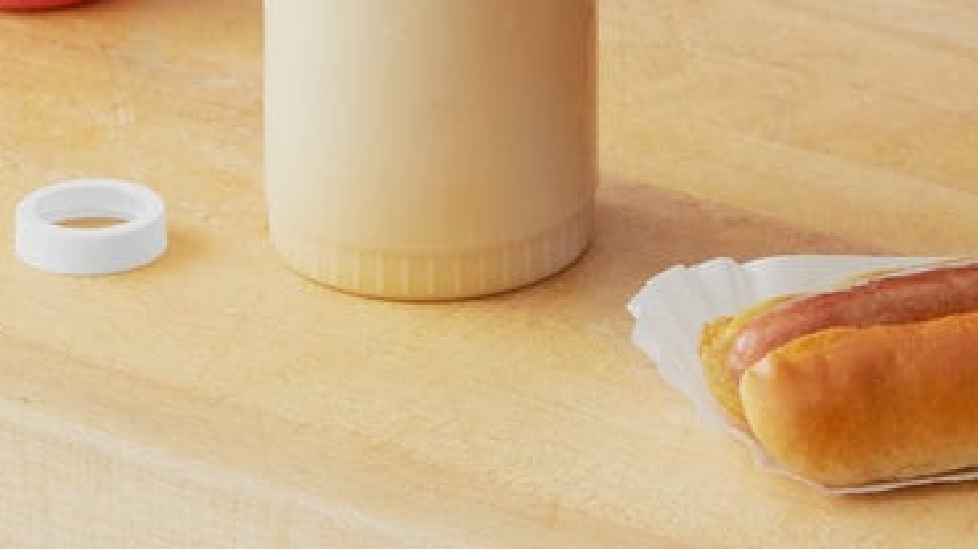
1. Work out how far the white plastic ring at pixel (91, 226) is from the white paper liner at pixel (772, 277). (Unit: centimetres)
19.5 cm
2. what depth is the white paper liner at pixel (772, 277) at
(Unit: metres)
1.303 m
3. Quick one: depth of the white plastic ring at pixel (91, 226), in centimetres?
136.0 cm
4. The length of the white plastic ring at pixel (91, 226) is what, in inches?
1.6 in
